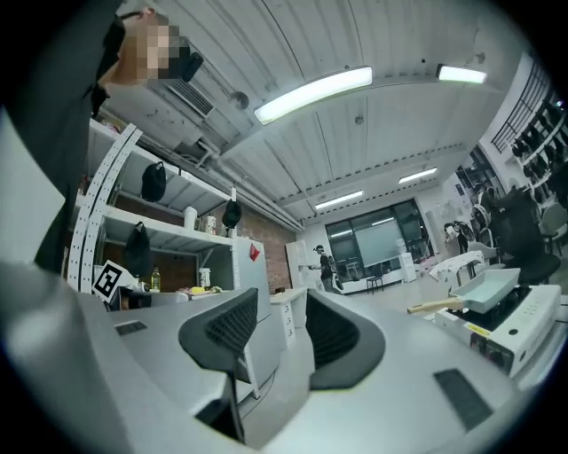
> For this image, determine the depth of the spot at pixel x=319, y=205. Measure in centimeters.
Approx. 328.0 centimeters.
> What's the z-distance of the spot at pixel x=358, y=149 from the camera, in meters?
Approx. 2.135 meters.
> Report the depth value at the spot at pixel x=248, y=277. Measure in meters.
Approx. 1.229 meters.
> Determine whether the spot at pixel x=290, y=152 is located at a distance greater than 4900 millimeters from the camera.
No.
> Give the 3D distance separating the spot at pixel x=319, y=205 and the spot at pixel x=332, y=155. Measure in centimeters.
Approx. 129.0 centimeters.
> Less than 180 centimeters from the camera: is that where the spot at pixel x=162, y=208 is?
Yes.
